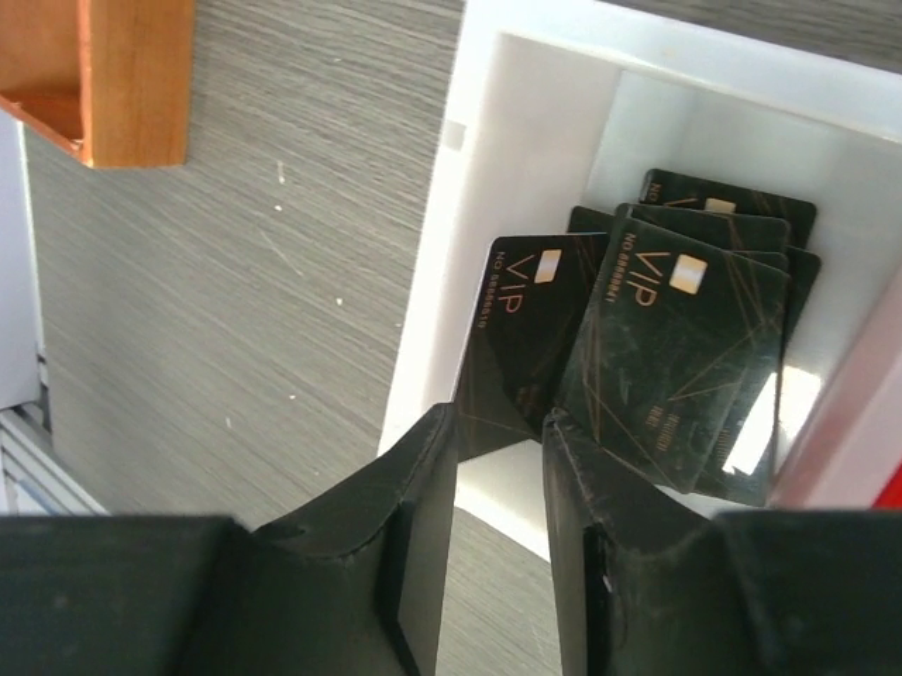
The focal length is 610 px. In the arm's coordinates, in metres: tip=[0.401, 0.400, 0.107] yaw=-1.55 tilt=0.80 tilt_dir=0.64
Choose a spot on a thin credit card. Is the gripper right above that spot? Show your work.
Thin credit card: at (543, 266)
Going straight down, the gripper lands at: (614, 348)
Offset right in the picture ≈ -0.014 m
Offset up in the picture ≈ 0.030 m
Picture right, in the arm's axes = (cos(yaw), sin(yaw)) = (cos(-1.55), sin(-1.55)) = (0.021, -1.000)
Picture up, in the arm's axes = (-sin(yaw), cos(yaw)) = (1.000, 0.021)
Move = offset right × picture right + offset up × picture up = -0.014 × (0.021, -1.000) + 0.030 × (1.000, 0.021) = (0.030, 0.015) m
Goal = tip + move = (0.401, 0.400) + (0.030, 0.015) = (0.431, 0.415) m
Length of the move = √(0.030² + 0.015²) = 0.034 m
Lined up (within 0.02 m)? 0.034 ≥ 0.02, so no
